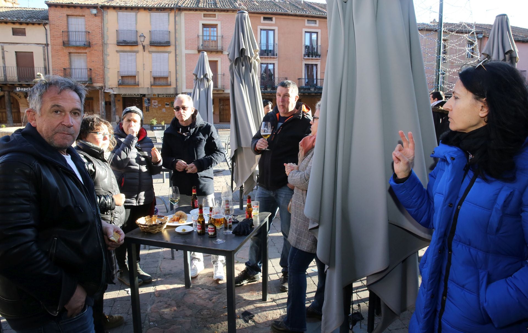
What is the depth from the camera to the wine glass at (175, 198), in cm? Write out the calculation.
Edges: (174, 186), (174, 209)
True size across the line of sight ≈ 23.5 cm
Size in the image = 209 - 186 = 23 px
Focal length ≈ 330 px
Distance = focal length · true size / size in the image = 330 · 23.5 / 23 = 337.2 cm
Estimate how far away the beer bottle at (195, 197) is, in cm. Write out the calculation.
Edges: (194, 185), (194, 208)
True size across the line of sight ≈ 23.2 cm
Size in the image = 208 - 185 = 23 px
Distance = focal length · true size / size in the image = 330 · 23.2 / 23 = 332.9 cm
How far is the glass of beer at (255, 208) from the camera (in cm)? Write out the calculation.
Edges: (255, 200), (256, 216)
True size across the line of sight ≈ 15.4 cm
Size in the image = √((256 - 255)² + (216 - 200)²) = 16 px
Distance = focal length · true size / size in the image = 330 · 15.4 / 16 = 317.6 cm
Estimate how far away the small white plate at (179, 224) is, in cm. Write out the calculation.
Edges: (166, 224), (192, 223)
True size across the line of sight ≈ 22.5 cm
Size in the image = √((192 - 166)² + (224 - 223)²) = 26 px
Distance = focal length · true size / size in the image = 330 · 22.5 / 26 = 285.6 cm
